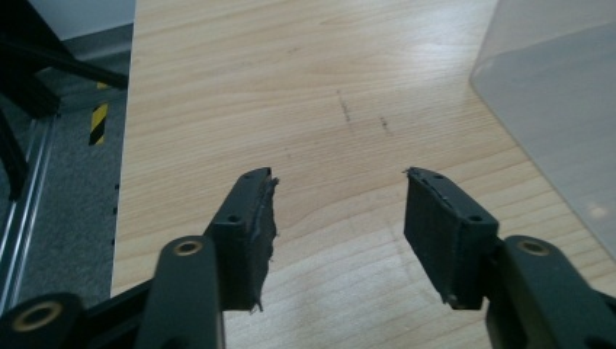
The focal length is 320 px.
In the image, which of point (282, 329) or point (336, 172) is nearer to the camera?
point (282, 329)

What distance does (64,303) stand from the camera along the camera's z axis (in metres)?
0.054

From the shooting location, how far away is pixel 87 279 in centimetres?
80.4

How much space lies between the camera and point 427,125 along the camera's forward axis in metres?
0.196

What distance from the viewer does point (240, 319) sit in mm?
147

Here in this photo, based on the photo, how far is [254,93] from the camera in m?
0.226

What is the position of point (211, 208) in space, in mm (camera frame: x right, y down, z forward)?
(-55, 20, 180)

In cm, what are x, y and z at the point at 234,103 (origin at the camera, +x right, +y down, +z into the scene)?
(-5.2, -4.9, 22.2)

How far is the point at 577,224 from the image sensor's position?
0.508 ft

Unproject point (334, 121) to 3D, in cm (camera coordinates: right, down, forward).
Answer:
(1.7, -3.4, 20.5)

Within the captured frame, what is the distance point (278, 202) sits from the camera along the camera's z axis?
17.8 centimetres

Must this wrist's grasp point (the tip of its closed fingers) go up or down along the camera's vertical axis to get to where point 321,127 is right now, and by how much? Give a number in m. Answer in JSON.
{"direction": "up", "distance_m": 0.038}

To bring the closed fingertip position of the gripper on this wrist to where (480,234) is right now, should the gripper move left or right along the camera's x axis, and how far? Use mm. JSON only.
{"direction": "right", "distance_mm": 29}

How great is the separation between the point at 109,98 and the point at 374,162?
4.116 feet

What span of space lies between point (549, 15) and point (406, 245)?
0.127 m

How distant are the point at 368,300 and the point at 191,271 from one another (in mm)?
106

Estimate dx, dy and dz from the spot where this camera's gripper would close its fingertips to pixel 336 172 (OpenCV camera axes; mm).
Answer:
(7, -8, 71)

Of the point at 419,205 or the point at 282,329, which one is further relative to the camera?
the point at 282,329

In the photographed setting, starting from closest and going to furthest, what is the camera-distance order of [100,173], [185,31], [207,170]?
1. [207,170]
2. [185,31]
3. [100,173]

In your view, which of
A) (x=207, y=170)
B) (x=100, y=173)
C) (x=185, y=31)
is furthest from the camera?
(x=100, y=173)

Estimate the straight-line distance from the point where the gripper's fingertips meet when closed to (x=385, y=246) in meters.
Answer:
0.061

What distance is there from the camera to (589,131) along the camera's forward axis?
144mm

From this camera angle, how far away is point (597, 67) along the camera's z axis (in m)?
0.131

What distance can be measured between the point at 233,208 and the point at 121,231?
0.133 meters

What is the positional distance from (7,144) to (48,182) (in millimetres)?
145

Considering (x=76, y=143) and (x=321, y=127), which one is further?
(x=76, y=143)

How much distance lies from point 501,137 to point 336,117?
0.329 feet
